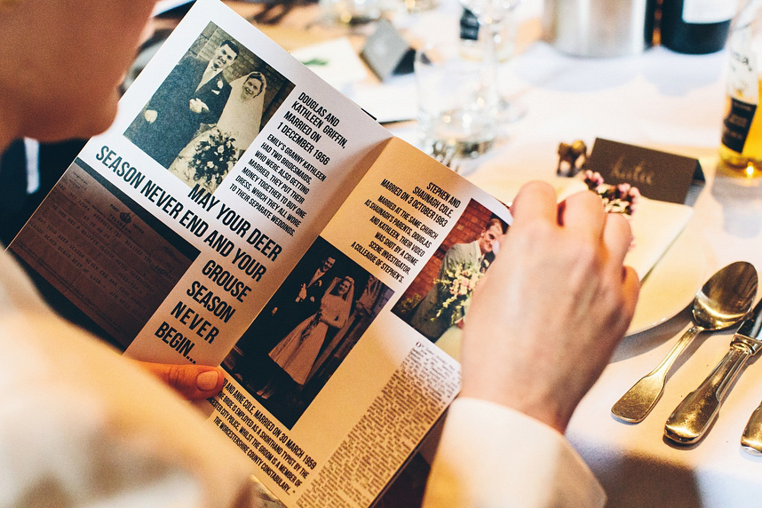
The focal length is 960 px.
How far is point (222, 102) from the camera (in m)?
0.631
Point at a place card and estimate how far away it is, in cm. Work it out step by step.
Pixel: (646, 170)
Opposite edges: (589, 154), (702, 185)
Span in the image = sqrt((702 - 589)^2 + (185 - 154)^2) = 117 px
Real span ≈ 9.6 cm
Depth = focal length * real span / span in the image = 960 * 9.6 / 117 = 78.8 cm
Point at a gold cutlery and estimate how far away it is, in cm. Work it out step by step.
Pixel: (706, 316)
Opposite edges: (623, 419), (752, 266)
Span in the image = sqrt((752 - 623)^2 + (419 - 266)^2) = 200 px
Real span ≈ 13.3 cm
Depth = focal length * real span / span in the image = 960 * 13.3 / 200 = 63.8 cm
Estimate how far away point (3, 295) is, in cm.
42.3
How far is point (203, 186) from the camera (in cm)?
63.3
